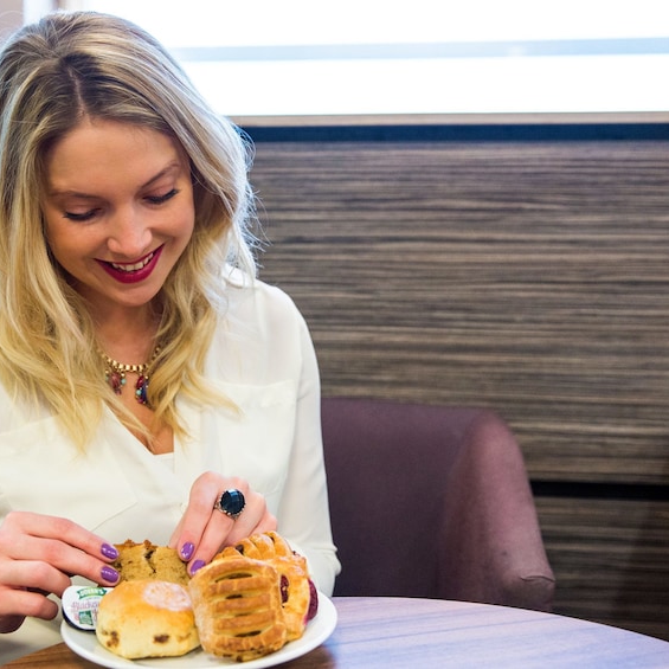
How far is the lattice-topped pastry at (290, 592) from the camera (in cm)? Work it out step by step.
Opposite edges: (222, 549), (302, 636)
Real size: about 10.1 cm
Size in the image = sqrt((302 - 222)^2 + (636 - 549)^2) = 118 px
Focal length: about 1010 px
Distance from the camera = focal length * real size / size in the image = 1010 * 10.1 / 118 = 86.4 cm
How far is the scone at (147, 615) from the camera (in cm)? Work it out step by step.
Opposite edges: (95, 621), (195, 621)
Real size: about 8.1 cm
Size in the image = 195 - 95 = 100 px
Distance from the camera = focal length * real size / size in the image = 1010 * 8.1 / 100 = 81.8 cm
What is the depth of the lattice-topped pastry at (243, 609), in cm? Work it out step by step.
Opposite edges: (239, 556), (239, 662)
Real size: about 8.4 cm
Size in the image = 662 - 556 = 106 px
Distance from the camera = focal length * real size / size in the image = 1010 * 8.4 / 106 = 80.0 cm
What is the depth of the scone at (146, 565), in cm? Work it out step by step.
Opposite edges: (112, 565), (187, 568)
Real size: about 6.8 cm
Size in the image = sqrt((187 - 112)^2 + (568 - 565)^2) = 75 px
Distance from the camera = focal length * real size / size in the image = 1010 * 6.8 / 75 = 91.6 cm
